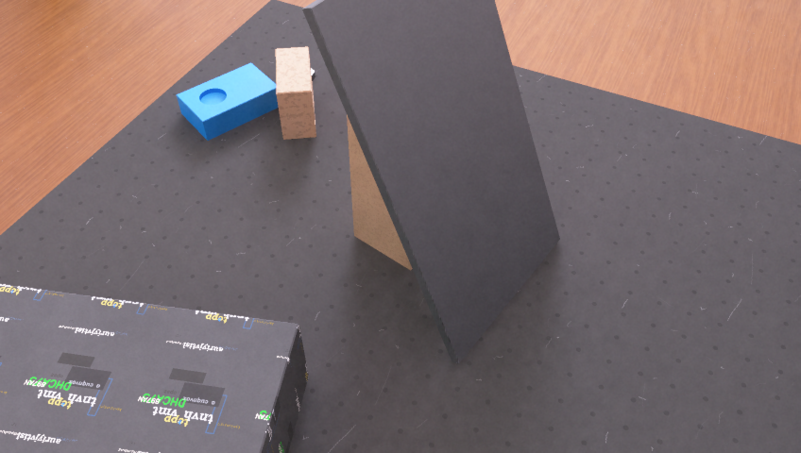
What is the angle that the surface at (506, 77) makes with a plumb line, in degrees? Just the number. 26
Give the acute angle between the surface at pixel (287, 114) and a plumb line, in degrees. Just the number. 0
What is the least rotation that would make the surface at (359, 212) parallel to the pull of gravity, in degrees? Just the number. 0
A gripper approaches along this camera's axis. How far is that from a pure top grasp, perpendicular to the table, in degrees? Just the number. 41
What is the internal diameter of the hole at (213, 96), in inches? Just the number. 0.9
